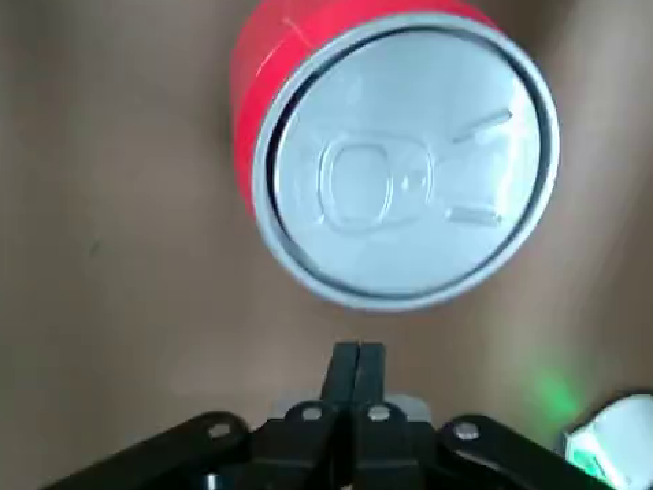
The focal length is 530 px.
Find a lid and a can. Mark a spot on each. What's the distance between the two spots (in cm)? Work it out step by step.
Lid: at (407, 149), depth ≈ 27.3 cm
Can: at (394, 123), depth ≈ 26.6 cm
Gap across the image ≈ 1.4 cm
Depth gap = 27.3 - 26.6 = 0.7 cm
Straight-line distance = sqrt(gap across the image^2 + depth gap^2) = sqrt(1.4^2 + 0.7^2) = 1.6 cm
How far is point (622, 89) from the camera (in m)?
0.536
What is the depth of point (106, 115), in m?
0.419
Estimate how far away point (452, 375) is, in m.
0.642
